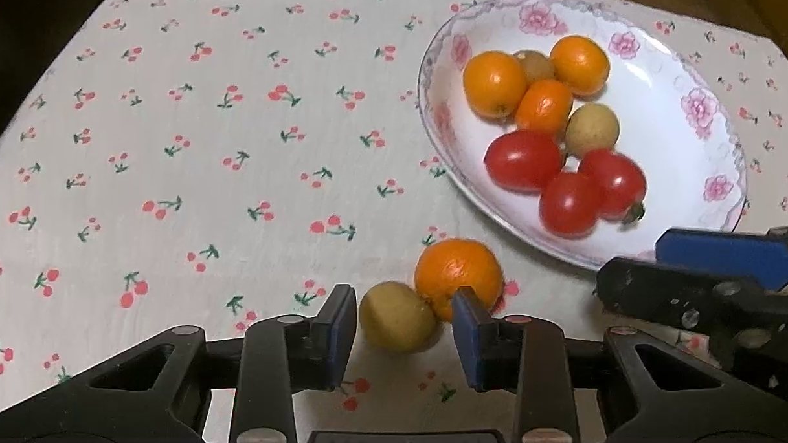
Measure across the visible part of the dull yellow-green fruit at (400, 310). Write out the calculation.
Actual span ~ 2.6 cm
Edges: (379, 347), (413, 290)
Span in the image = sqrt((413 - 379)**2 + (347 - 290)**2) = 66 px
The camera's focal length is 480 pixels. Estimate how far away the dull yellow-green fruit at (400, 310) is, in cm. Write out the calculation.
Distance = focal length * actual span / span in the image = 480 * 2.6 / 66 = 18.9 cm
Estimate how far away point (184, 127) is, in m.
0.234
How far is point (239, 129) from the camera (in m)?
0.238
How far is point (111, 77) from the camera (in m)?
0.247
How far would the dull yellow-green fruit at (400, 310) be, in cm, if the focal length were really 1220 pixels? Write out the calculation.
Distance = focal length * actual span / span in the image = 1220 * 2.6 / 66 = 48.1 cm
